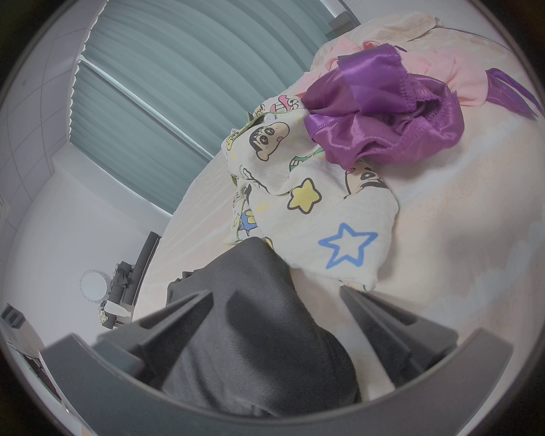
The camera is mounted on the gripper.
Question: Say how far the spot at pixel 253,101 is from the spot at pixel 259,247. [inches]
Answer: 57.3 inches

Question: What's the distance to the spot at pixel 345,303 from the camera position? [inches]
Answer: 2.9 inches

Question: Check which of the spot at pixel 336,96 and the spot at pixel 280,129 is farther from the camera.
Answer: The spot at pixel 280,129

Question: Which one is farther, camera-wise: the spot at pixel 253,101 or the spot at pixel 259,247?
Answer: The spot at pixel 253,101

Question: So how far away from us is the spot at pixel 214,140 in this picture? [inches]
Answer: 54.9 inches

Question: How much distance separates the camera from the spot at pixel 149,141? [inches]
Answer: 51.4 inches

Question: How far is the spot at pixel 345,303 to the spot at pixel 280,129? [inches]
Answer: 6.7 inches

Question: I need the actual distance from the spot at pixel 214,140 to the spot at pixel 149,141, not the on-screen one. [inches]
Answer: 33.5 inches

